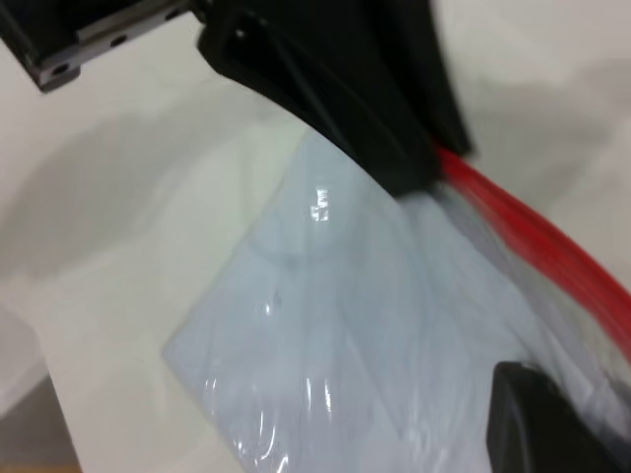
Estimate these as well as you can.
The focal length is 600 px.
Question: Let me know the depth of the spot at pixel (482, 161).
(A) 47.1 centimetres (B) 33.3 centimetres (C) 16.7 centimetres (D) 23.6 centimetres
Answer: B

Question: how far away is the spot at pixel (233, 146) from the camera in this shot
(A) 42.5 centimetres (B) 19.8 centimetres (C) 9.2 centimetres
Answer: A

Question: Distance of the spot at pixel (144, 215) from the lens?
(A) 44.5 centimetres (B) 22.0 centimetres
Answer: A

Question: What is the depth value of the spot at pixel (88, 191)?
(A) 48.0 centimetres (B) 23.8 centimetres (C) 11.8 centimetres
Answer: A

